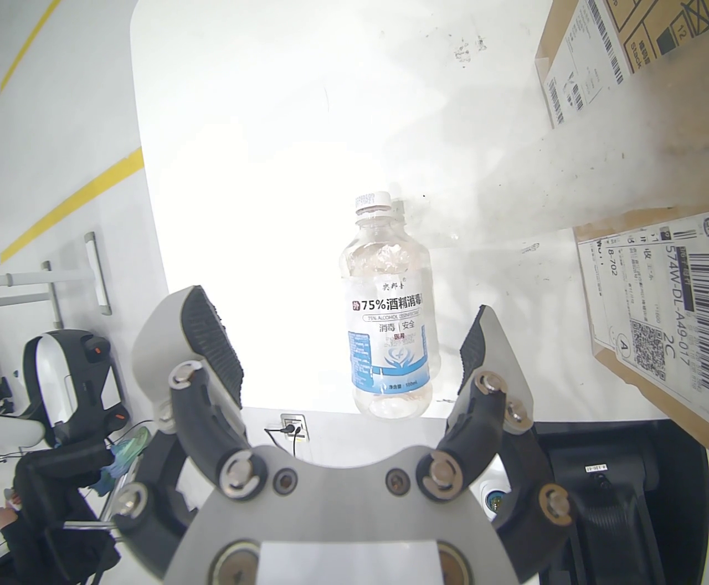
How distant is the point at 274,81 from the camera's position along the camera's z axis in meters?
0.263

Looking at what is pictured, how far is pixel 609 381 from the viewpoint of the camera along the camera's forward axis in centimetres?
19.5

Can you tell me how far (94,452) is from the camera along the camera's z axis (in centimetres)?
124.4

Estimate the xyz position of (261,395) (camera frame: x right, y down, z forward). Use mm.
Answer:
(-105, 126, 327)

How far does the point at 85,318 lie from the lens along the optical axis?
1.523 meters

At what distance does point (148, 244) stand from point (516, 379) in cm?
153.3

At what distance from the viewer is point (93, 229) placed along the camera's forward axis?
137.2cm

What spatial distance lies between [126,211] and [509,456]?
1.699 metres

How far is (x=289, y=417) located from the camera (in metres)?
0.334

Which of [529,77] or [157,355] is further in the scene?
[529,77]

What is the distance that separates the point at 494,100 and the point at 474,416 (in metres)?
0.236

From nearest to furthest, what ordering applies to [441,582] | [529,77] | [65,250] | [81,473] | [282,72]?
[441,582]
[529,77]
[282,72]
[81,473]
[65,250]

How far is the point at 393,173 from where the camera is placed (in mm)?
233

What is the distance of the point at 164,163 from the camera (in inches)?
13.16

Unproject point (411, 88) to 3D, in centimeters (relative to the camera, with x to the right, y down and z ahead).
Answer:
(5.7, -17.5, 21.8)

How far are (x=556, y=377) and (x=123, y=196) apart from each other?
5.681 ft

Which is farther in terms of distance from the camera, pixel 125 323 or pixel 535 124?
pixel 125 323

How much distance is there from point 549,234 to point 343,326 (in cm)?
19.2

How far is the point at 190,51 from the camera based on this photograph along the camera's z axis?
0.297 m

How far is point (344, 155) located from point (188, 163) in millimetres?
210

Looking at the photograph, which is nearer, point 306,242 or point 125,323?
point 306,242

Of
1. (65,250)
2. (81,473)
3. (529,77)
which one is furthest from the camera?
(65,250)

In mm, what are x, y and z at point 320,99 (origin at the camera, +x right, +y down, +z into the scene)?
(-24, -188, 248)
